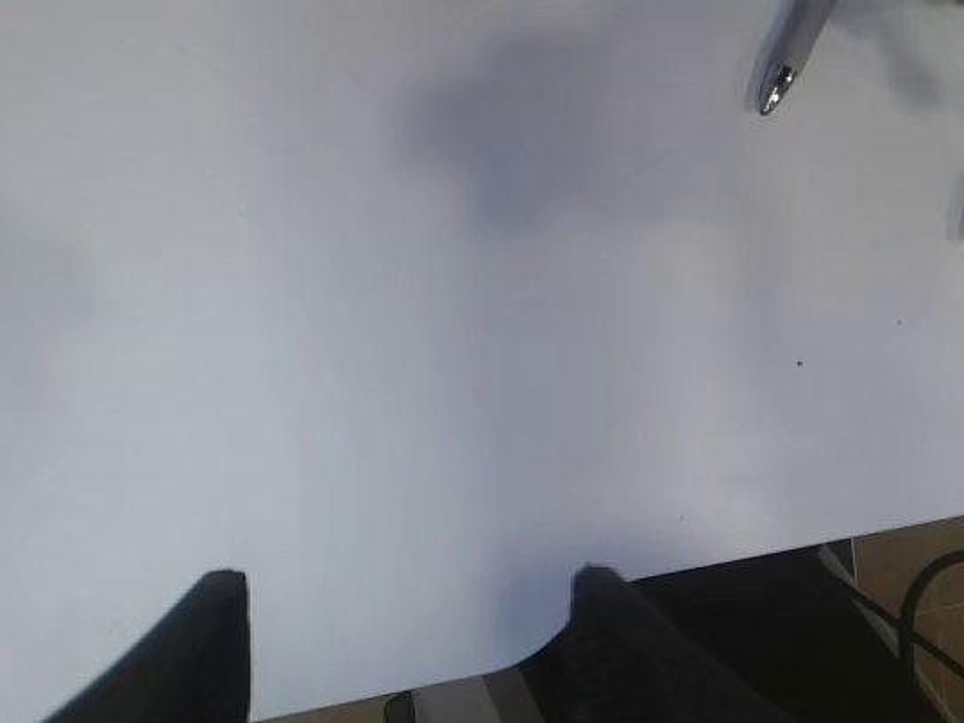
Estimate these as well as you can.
Q1. How far should you strafe to line up with the pen, in cm? Leave out the unit. Count right as positive.
A1. +13.2

Q2. Measured only along the gripper's pointing direction, how far away from the fingertips is the pen, in cm? Leave out the unit.
A2. 23.2

